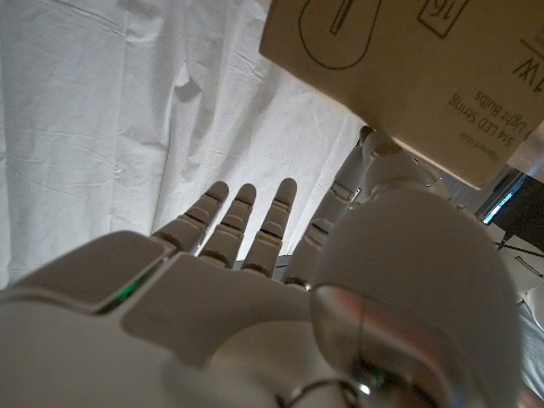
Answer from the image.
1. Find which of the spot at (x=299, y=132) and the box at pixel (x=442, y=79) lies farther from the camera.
spot at (x=299, y=132)
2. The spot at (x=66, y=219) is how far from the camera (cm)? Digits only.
69.8
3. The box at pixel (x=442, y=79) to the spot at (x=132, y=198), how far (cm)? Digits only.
80.6
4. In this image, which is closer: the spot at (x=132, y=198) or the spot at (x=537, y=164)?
spot at (x=537, y=164)
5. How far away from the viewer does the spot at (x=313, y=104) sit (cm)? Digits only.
90.0
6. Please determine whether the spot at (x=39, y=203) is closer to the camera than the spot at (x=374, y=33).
No.
